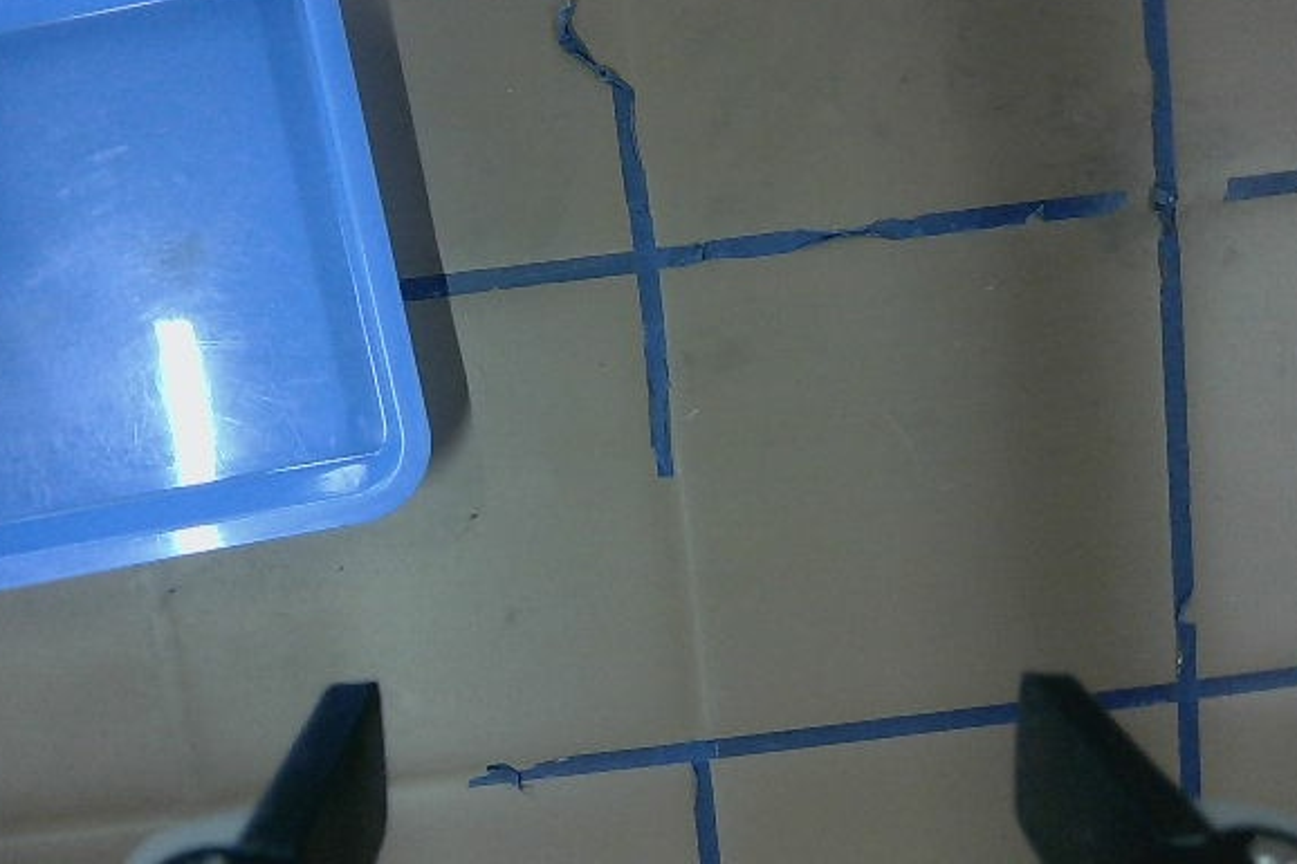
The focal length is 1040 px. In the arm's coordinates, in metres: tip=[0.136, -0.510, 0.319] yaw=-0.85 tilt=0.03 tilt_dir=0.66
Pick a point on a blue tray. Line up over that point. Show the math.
Blue tray: at (155, 360)
Spot straight below the gripper: (645, 405)
Error right in the picture: about -0.223 m
Error up in the picture: about 0.025 m
Picture right, in the arm's axes = (cos(yaw), sin(yaw)) = (cos(-0.85), sin(-0.85)) = (0.660, -0.751)
Picture up, in the arm's axes = (-sin(yaw), cos(yaw)) = (0.751, 0.660)
Move = error right * picture right + error up * picture up = -0.223 * (0.660, -0.751) + 0.025 * (0.751, 0.660) = (-0.128, 0.184) m
New position = tip + move = (0.136, -0.510) + (-0.128, 0.184) = (0.008, -0.326) m
Distance to move = sqrt((-0.128)^2 + 0.184^2) = 0.224 m
Lined up to begin with (within 0.02 m)? 0.224 >= 0.02, so no
